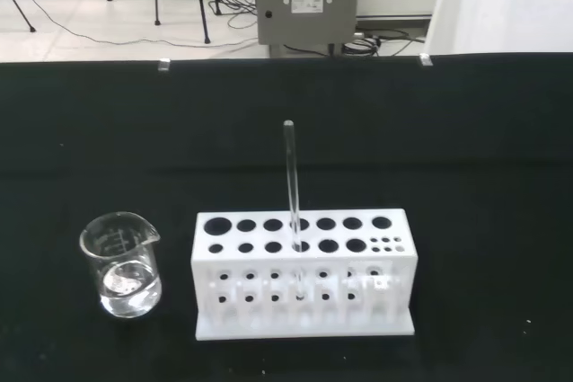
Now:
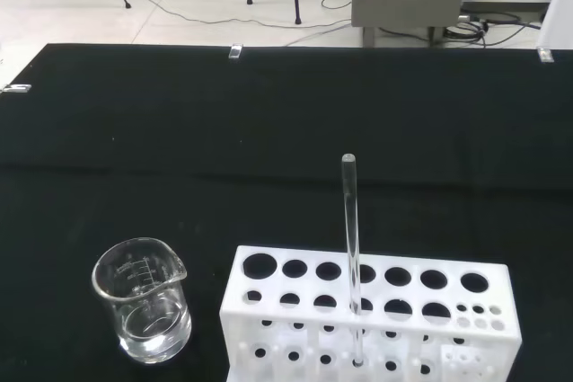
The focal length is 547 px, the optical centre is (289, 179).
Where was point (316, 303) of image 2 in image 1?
[266, 248]
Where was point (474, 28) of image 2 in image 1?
[369, 44]
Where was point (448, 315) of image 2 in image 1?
[365, 246]
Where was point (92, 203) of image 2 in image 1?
[52, 199]
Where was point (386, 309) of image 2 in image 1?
[320, 247]
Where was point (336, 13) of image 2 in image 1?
[243, 33]
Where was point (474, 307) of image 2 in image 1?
[382, 239]
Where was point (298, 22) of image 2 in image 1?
[207, 42]
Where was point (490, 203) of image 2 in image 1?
[391, 175]
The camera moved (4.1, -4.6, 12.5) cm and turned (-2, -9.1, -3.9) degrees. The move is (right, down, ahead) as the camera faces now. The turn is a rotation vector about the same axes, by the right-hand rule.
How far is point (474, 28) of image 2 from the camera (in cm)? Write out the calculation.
In image 1: (369, 44)
Lens distortion: small
Without the rotation = (369, 44) rotated by (2, 9.1, 3.9) degrees = (472, 27)
Disparity in x = 472 - 474 = -2 px, too small to triangulate
Estimated depth ~ 264.8 cm
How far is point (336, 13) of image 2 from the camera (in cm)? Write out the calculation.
In image 1: (243, 33)
Lens distortion: small
Without the rotation = (243, 33) rotated by (2, 9.1, 3.9) degrees = (341, 12)
Disparity in x = 341 - 336 = 5 px, too small to triangulate
Estimated depth ~ 280.3 cm
